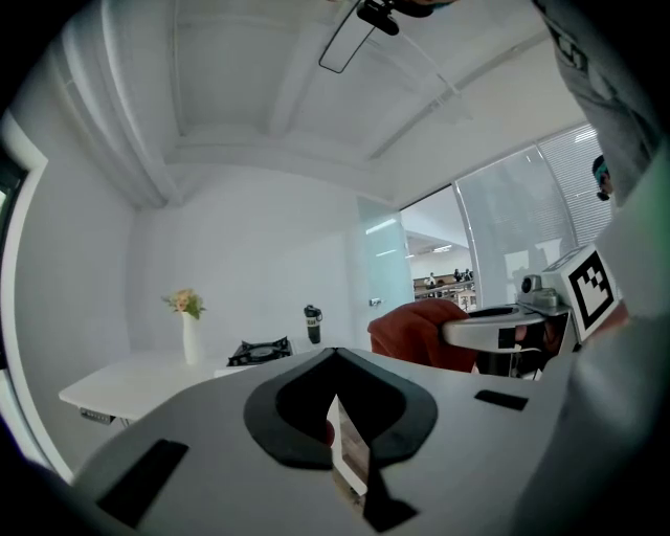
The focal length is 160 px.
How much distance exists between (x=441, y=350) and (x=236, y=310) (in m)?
1.444

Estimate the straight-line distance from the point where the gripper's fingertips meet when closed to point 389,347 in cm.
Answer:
8.0

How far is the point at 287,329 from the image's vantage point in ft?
4.474

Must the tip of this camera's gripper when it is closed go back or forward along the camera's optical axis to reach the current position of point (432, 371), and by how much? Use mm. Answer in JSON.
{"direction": "back", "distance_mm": 51}

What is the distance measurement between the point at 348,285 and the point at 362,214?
976mm

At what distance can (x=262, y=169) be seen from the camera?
150.2cm

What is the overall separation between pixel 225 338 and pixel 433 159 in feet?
10.255

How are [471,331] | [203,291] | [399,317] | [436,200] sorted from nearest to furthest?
[471,331] < [399,317] < [203,291] < [436,200]

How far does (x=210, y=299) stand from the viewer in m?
1.109

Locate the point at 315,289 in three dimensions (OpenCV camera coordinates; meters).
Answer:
(-0.181, 0.208, 1.555)

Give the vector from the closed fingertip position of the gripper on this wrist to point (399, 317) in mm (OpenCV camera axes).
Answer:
(65, 2, 54)

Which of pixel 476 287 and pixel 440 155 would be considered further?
pixel 440 155

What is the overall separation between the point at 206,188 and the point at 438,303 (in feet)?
6.235

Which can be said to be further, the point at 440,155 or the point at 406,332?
the point at 440,155

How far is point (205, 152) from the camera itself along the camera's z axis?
1.235m

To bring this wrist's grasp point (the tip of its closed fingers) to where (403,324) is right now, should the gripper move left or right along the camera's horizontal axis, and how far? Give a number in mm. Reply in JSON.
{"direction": "right", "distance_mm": 67}

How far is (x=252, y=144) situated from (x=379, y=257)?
2.168 meters

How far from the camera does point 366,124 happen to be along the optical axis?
6.027ft

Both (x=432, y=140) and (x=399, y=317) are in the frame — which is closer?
(x=399, y=317)

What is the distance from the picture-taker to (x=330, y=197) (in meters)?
1.820

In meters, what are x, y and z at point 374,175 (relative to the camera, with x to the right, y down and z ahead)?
(0.679, -1.569, 2.370)

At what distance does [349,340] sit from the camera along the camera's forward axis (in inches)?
64.02

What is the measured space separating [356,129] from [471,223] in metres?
2.091

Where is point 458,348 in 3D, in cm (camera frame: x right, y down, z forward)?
(12.7, 8.1, 12.6)

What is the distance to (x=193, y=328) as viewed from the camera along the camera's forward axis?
0.534 m

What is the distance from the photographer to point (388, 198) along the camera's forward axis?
2339 millimetres

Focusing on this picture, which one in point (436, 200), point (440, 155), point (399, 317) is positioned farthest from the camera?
point (436, 200)
